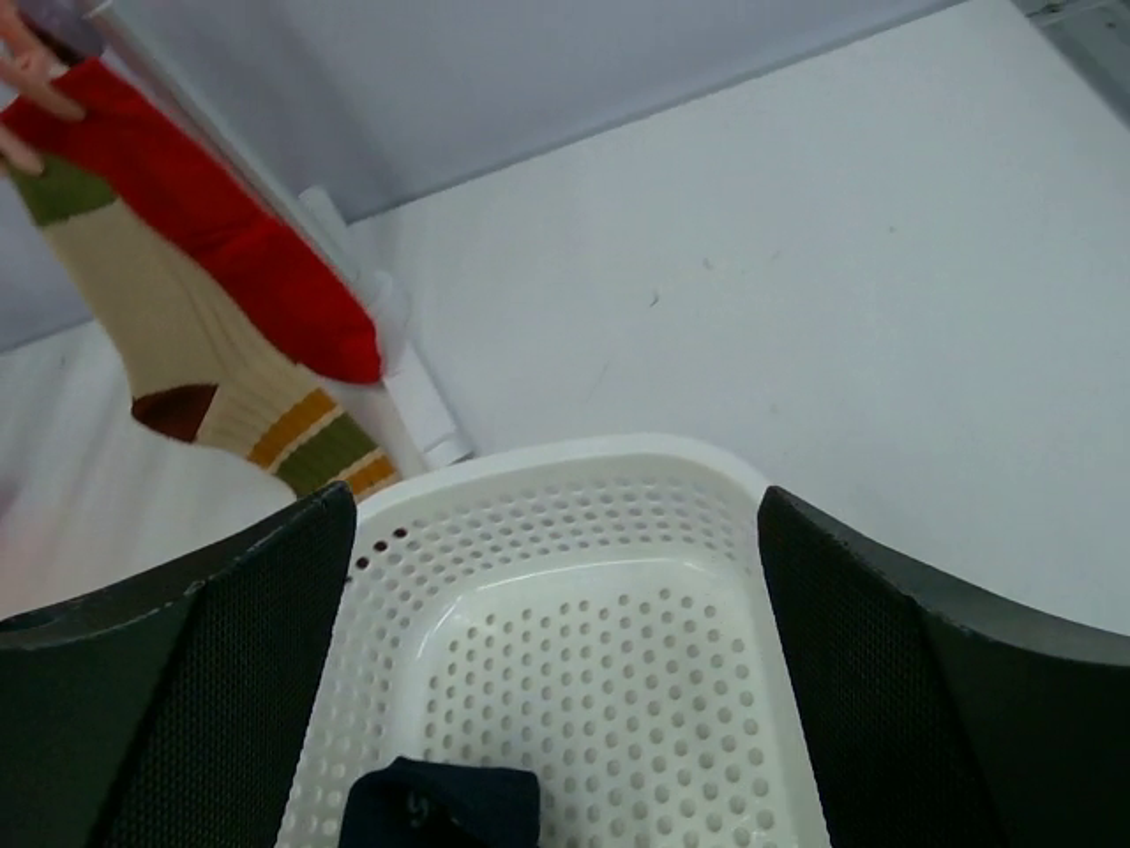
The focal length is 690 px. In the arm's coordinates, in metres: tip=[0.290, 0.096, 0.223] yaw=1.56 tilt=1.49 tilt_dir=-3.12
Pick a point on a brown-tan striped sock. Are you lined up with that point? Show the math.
Brown-tan striped sock: pixel (209, 380)
Where the gripper would land, going straight down: (729, 711)
Offset right in the image: about -0.251 m
Offset up in the image: about 0.172 m
Image right, in the arm's axes = (cos(yaw), sin(yaw)) = (cos(1.56), sin(1.56)) = (0.011, 1.000)
Image up, in the arm's axes = (-sin(yaw), cos(yaw)) = (-1.000, 0.011)
Move = offset right * image right + offset up * image up = -0.251 * (0.011, 1.000) + 0.172 * (-1.000, 0.011) = (-0.175, -0.249) m
Target = tip + move = (0.290, 0.096) + (-0.175, -0.249) = (0.115, -0.153) m
Length of the move = sqrt((-0.175)^2 + (-0.249)^2) = 0.304 m
Lined up (within 0.02 m)? 0.304 >= 0.02, so no
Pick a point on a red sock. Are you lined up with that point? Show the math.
Red sock: pixel (179, 189)
Where the gripper would land, going straight down: (729, 711)
Offset right in the image: about -0.220 m
Offset up in the image: about 0.232 m
Image right, in the arm's axes = (cos(yaw), sin(yaw)) = (cos(1.56), sin(1.56)) = (0.011, 1.000)
Image up, in the arm's axes = (-sin(yaw), cos(yaw)) = (-1.000, 0.011)
Move = offset right * image right + offset up * image up = -0.220 * (0.011, 1.000) + 0.232 * (-1.000, 0.011) = (-0.234, -0.217) m
Target = tip + move = (0.290, 0.096) + (-0.234, -0.217) = (0.056, -0.121) m
Length of the move = sqrt((-0.234)^2 + (-0.217)^2) = 0.319 m
Lined up (within 0.02 m)? 0.319 >= 0.02, so no
